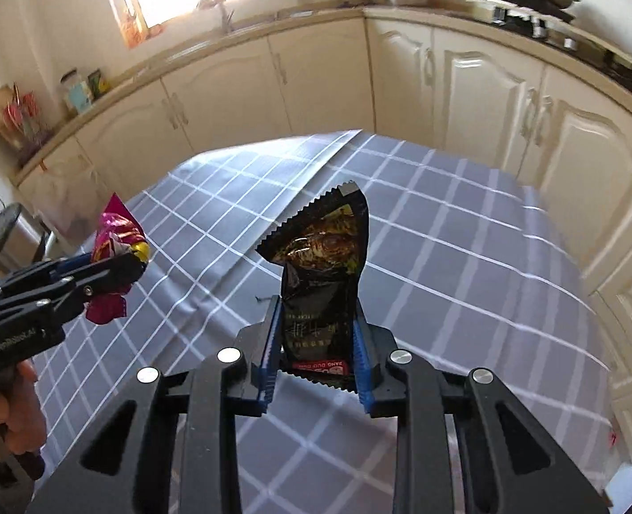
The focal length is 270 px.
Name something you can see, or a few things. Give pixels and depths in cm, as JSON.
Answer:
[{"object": "black snack packet", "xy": [323, 274], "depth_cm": 11.3}]

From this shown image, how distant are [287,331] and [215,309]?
87 millimetres

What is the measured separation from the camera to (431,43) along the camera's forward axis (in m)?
0.628

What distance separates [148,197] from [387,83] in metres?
1.095

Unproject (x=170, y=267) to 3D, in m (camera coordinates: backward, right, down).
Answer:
(-0.212, -0.124, 0.010)

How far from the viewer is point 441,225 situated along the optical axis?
7.35 inches

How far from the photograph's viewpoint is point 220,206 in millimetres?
247

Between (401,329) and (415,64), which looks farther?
(415,64)

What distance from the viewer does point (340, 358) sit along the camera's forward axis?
11.2 centimetres

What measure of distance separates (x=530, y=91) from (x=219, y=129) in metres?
1.095

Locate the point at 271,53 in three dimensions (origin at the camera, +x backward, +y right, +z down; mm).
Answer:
(-825, -172, -771)

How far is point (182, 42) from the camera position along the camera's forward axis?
1001 millimetres

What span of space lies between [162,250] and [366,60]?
1189 mm

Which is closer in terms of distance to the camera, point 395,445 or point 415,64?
point 395,445

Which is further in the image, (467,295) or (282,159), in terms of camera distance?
(282,159)

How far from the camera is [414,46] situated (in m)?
0.702

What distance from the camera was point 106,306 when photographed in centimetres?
12.2

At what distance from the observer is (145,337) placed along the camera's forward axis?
6.91 inches
